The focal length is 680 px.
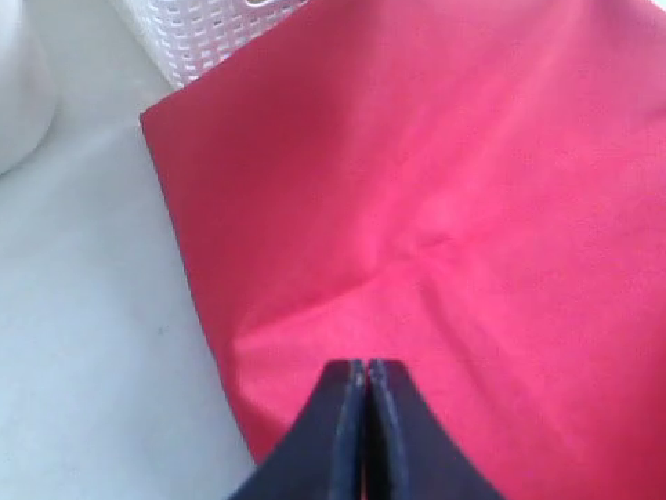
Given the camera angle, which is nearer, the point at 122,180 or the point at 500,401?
the point at 500,401

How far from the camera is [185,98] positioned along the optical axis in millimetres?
310

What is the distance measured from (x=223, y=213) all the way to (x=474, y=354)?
12.1cm

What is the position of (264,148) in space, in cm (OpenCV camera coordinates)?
(-2.9, -4.3, 28.7)

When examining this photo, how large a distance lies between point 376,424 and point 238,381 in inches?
6.73

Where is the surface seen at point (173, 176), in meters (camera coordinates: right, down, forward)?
(-0.070, -0.033, 0.304)

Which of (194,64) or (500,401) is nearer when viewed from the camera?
(500,401)

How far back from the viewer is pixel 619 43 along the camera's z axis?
1.171ft

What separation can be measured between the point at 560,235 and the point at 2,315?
246 millimetres

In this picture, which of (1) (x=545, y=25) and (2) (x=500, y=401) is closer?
(2) (x=500, y=401)

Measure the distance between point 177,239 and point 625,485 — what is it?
20.6 centimetres

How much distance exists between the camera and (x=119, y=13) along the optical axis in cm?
36.8

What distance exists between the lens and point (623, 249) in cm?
30.9

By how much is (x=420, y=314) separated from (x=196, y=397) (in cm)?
9.8

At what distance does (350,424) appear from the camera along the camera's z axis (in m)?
0.092

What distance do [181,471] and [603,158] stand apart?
0.786 feet

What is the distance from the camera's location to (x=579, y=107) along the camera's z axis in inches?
13.39

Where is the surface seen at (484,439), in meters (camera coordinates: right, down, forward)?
(0.059, 0.074, 0.268)

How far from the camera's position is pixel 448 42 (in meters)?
0.296

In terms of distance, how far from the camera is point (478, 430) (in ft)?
0.884

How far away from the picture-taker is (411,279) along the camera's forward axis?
11.59 inches
